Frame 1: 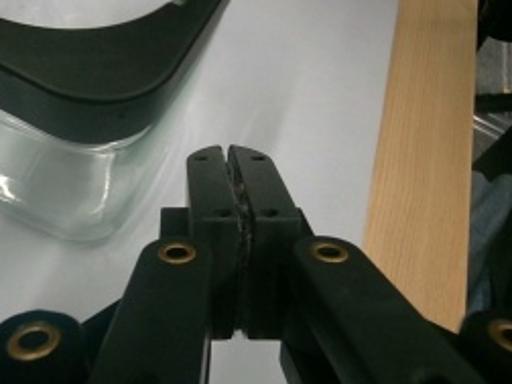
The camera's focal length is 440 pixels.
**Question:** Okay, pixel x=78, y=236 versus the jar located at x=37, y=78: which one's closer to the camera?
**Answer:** jar located at x=37, y=78

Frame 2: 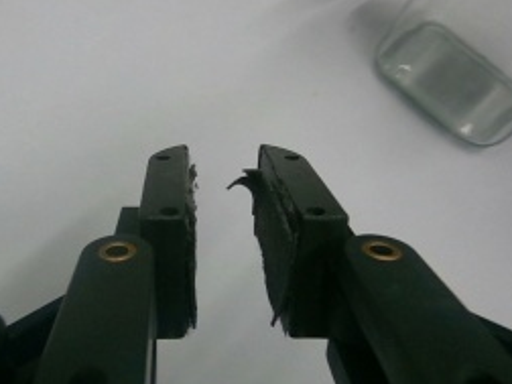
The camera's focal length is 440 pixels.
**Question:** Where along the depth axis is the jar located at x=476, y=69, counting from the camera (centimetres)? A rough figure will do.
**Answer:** 20

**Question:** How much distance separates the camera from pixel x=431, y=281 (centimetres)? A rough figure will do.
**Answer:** 7

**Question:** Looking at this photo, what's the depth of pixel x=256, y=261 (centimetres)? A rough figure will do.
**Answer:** 16

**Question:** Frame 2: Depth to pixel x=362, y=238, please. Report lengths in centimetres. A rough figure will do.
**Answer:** 8

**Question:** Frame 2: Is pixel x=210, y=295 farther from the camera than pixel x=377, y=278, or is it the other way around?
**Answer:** pixel x=210, y=295

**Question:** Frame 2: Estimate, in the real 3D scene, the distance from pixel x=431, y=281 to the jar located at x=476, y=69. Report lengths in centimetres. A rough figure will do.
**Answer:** 16

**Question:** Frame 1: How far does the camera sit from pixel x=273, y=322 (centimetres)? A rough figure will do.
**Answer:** 9

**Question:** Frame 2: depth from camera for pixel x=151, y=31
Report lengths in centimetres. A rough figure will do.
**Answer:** 20

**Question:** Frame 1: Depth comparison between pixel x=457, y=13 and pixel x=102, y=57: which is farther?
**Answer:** pixel x=457, y=13

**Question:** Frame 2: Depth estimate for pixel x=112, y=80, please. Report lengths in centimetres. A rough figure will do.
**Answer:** 18

